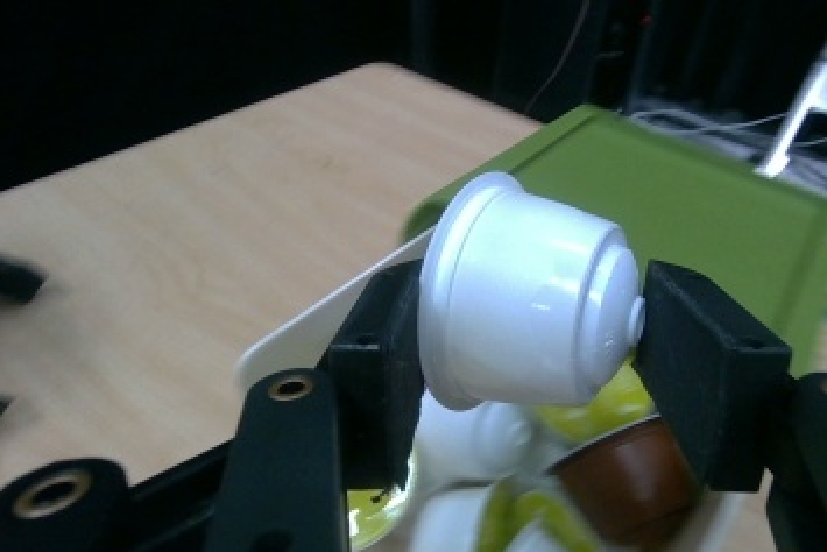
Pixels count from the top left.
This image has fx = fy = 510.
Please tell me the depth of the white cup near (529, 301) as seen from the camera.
The depth is 8.9 centimetres.
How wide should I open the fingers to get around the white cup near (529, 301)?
Around 4.1 centimetres, I'd say.
